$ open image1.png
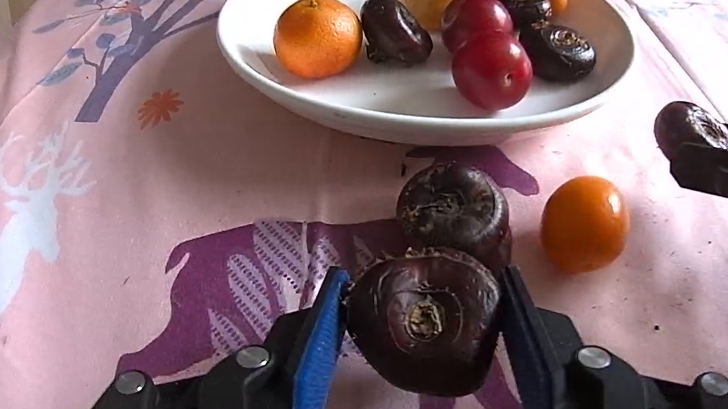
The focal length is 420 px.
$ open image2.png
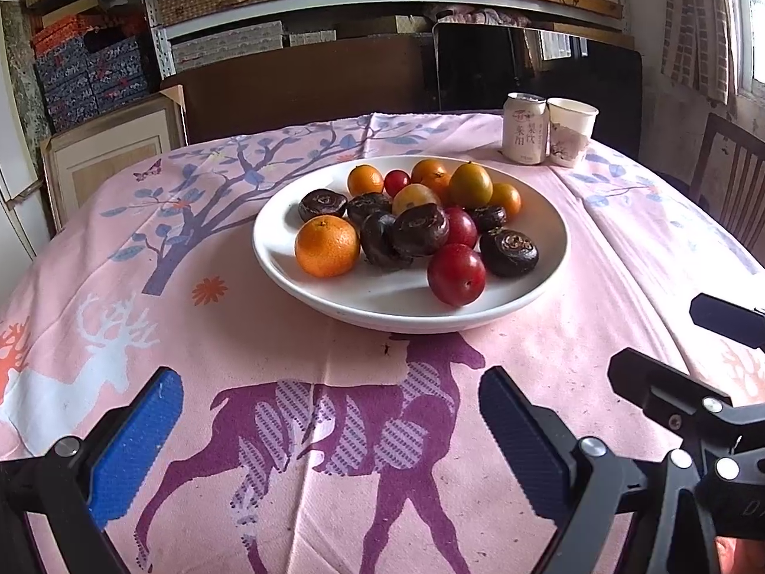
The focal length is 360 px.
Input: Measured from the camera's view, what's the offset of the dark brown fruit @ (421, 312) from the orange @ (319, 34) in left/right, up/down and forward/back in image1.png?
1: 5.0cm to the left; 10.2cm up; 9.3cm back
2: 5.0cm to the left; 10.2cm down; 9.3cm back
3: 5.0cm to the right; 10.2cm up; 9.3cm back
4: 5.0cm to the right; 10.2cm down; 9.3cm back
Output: 4
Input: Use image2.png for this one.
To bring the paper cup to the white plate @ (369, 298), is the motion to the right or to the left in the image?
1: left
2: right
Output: 1
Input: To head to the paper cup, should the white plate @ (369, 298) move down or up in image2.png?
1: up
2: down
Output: 1
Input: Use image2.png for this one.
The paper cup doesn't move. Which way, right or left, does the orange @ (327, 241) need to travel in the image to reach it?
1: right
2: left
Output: 1
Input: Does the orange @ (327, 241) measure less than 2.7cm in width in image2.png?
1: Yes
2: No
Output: 2
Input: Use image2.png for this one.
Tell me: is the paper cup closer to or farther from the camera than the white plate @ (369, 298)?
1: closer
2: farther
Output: 2
